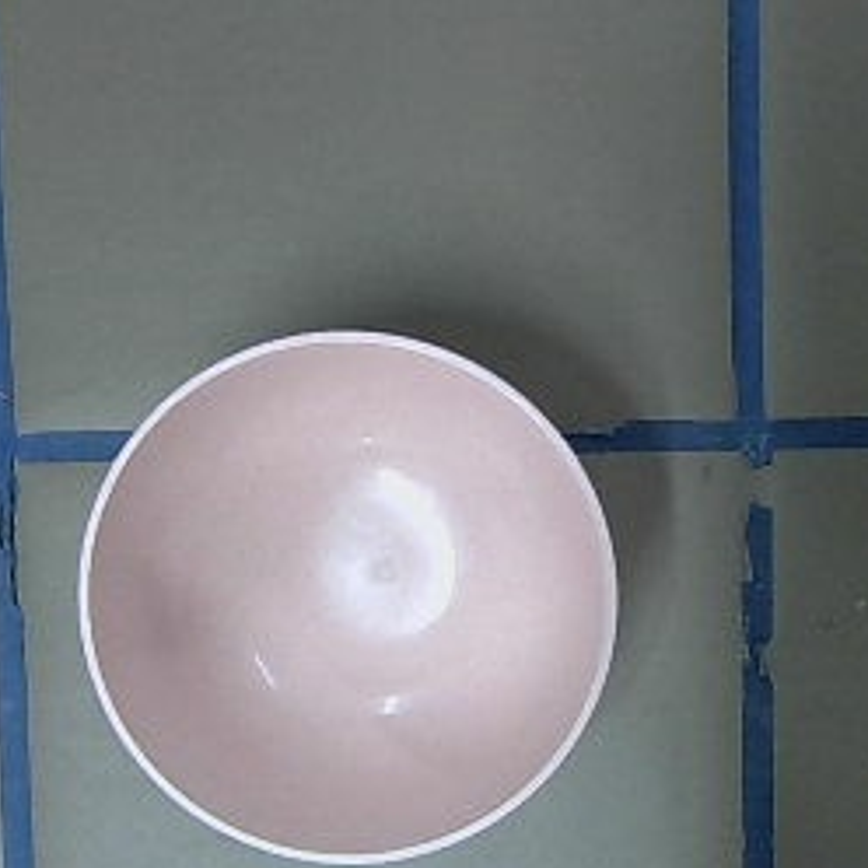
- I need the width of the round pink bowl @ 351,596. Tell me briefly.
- Roughly 150 mm.
